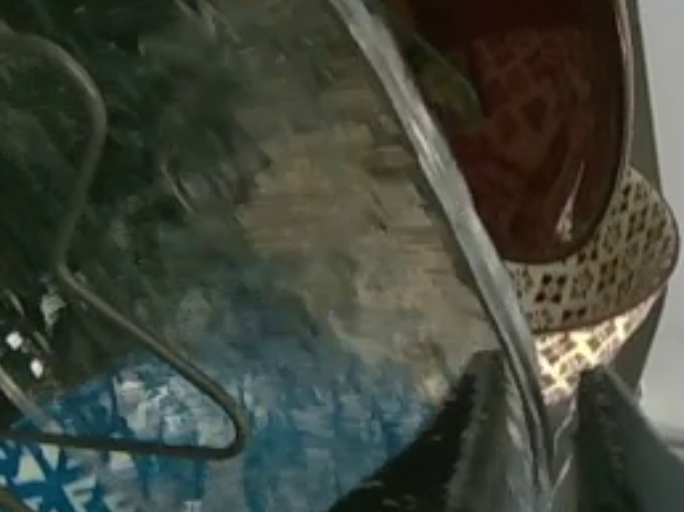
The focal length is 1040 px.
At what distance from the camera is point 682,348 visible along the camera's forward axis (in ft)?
2.31

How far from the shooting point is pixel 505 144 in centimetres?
23.5

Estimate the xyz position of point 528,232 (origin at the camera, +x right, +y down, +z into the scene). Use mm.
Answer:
(43, -5, 237)

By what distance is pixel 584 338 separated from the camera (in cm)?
24.0

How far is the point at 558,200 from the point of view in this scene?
0.23 metres

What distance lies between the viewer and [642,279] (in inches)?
9.90

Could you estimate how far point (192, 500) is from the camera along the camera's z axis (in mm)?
239

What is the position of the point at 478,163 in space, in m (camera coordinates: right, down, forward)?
(0.032, -0.022, 0.244)

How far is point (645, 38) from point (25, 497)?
17.76 inches

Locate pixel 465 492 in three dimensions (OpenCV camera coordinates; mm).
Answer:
(11, 22, 95)

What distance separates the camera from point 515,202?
0.24 metres

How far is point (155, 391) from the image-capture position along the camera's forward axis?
0.770ft

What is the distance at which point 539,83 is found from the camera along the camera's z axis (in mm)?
217
